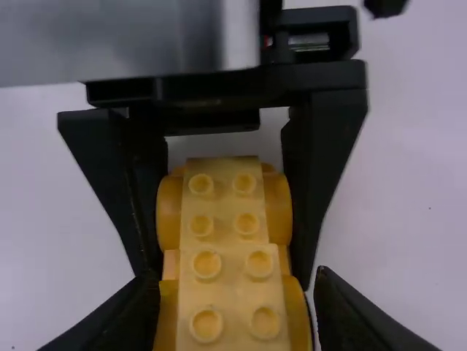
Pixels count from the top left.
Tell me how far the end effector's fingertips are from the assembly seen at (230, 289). 0.9 centimeters in a straight line.
